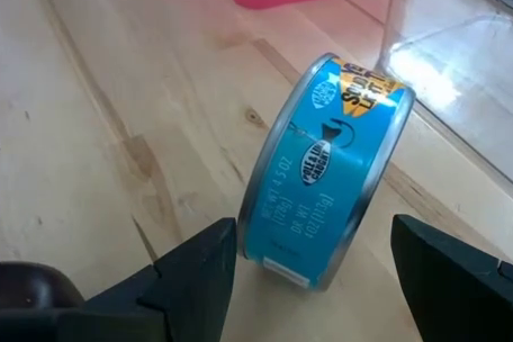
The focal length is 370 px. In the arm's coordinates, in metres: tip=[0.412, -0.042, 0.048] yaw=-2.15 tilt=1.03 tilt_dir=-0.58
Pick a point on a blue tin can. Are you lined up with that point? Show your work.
Blue tin can: at (322, 194)
Going straight down, the gripper lands at: (322, 235)
Error right in the picture ~ -0.002 m
Error up in the picture ~ 0.006 m
Picture right, in the arm's axes = (cos(yaw), sin(yaw)) = (cos(-2.15), sin(-2.15)) = (-0.547, -0.837)
Picture up, in the arm's axes = (-sin(yaw), cos(yaw)) = (0.837, -0.547)
Move = error right * picture right + error up * picture up = -0.002 * (-0.547, -0.837) + 0.006 * (0.837, -0.547) = (0.006, -0.002) m
Goal = tip + move = (0.412, -0.042) + (0.006, -0.002) = (0.418, -0.044) m
Distance to move = sqrt(0.006**2 + (-0.002)**2) = 0.006 m
Lined up (within 0.02 m)? 0.006 < 0.02, so yes
